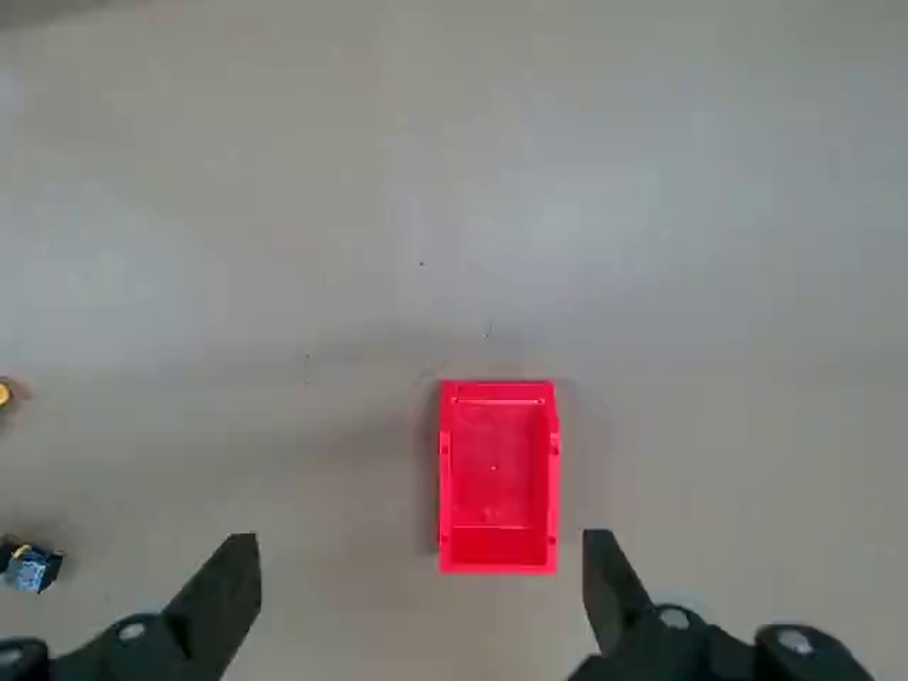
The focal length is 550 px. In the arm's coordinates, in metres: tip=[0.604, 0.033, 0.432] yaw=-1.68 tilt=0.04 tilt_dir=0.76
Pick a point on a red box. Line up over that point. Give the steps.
Red box: at (497, 477)
Where the gripper would land: (460, 357)
Gap right in the image ~ 0.039 m
Gap up in the image ~ -0.127 m
Image right, in the arm's axes = (cos(yaw), sin(yaw)) = (cos(-1.68), sin(-1.68)) = (-0.109, -0.994)
Image up, in the arm's axes = (-sin(yaw), cos(yaw)) = (0.994, -0.109)
Move = gap right * image right + gap up * image up = 0.039 * (-0.109, -0.994) + (-0.127) * (0.994, -0.109) = (-0.130, -0.025) m
Goal = tip + move = (0.604, 0.033) + (-0.130, -0.025) = (0.474, 0.008) m
Distance to move = sqrt((-0.130)**2 + (-0.025)**2) = 0.132 m
Lined up before moving (within 0.02 m)? 0.132 >= 0.02, so no
